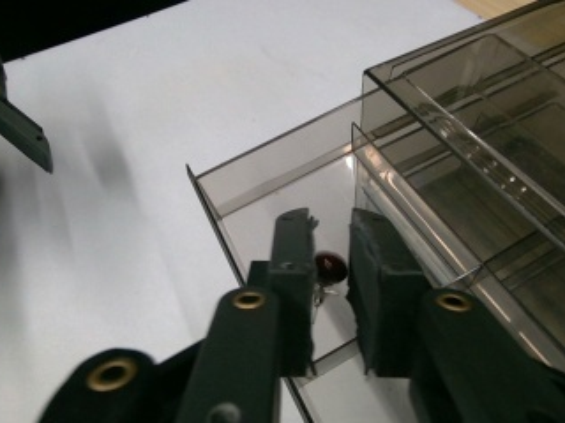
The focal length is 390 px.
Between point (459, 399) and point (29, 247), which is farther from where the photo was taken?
point (29, 247)

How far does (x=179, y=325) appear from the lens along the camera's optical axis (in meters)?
0.209

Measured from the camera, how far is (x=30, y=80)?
0.365 meters

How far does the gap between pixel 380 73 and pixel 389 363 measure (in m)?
0.108

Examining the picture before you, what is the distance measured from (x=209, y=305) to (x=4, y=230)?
16.3cm

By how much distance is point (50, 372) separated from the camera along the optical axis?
0.673 feet

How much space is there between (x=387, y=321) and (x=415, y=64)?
11.1 centimetres

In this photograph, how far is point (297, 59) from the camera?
326mm

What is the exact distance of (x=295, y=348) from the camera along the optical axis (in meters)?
0.074

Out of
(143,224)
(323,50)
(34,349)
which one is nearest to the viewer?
(34,349)

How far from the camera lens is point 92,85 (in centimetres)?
34.7

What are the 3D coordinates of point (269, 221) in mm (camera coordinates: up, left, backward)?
(-6, 8, -238)

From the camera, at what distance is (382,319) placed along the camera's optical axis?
2.86 inches

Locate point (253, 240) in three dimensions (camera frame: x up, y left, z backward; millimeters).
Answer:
(-18, 17, -233)

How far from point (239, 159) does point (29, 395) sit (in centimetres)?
17.3

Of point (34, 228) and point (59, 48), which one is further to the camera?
point (59, 48)

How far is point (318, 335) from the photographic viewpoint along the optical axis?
196 millimetres
